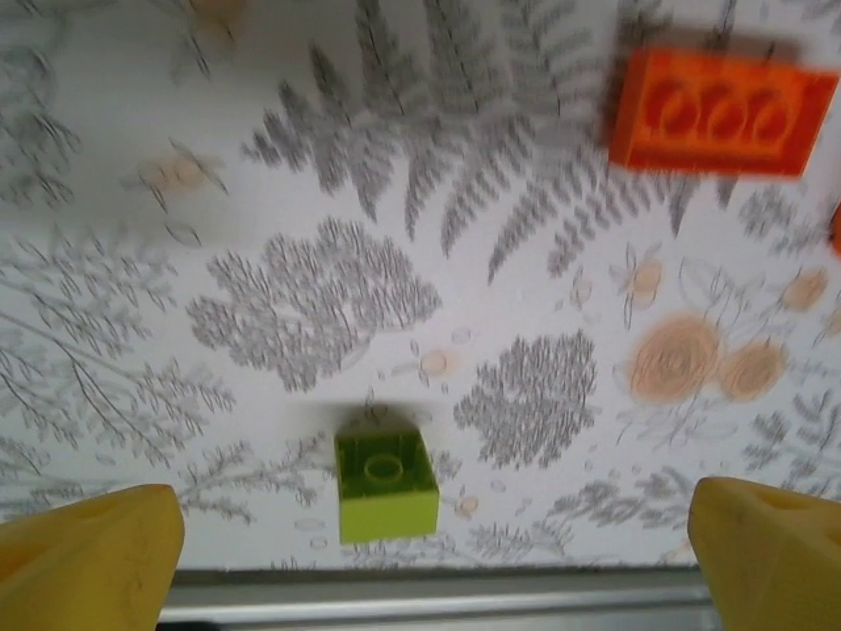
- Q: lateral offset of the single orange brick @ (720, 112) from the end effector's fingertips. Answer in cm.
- right 8 centimetres
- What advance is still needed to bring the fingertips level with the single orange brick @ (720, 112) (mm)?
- approximately 91 millimetres
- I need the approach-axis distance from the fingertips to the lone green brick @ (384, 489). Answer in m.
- approximately 0.05 metres
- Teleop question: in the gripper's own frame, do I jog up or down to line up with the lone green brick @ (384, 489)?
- down
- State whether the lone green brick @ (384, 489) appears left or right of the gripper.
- left
